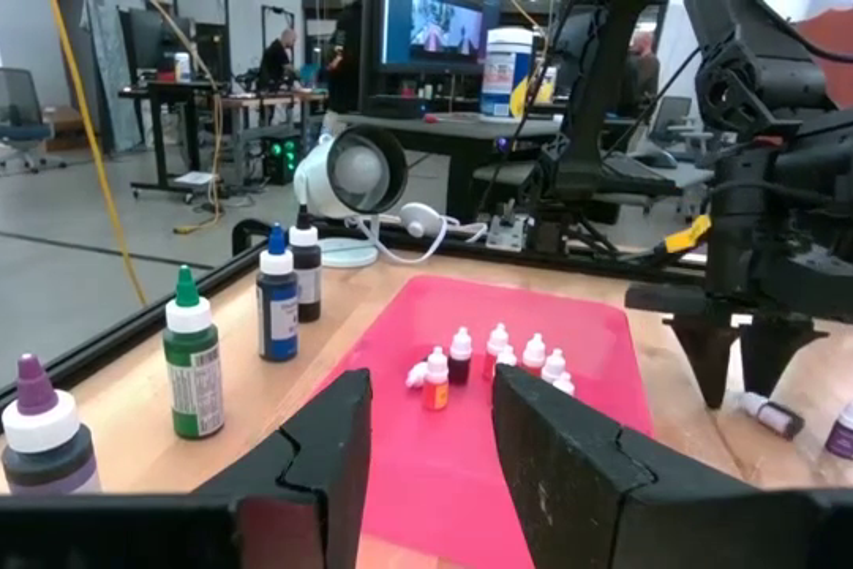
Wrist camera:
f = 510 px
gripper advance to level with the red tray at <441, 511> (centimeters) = 11
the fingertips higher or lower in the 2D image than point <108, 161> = lower
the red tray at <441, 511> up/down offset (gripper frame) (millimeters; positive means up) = -140
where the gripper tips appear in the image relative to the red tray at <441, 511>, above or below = above
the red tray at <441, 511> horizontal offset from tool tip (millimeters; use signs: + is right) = 21
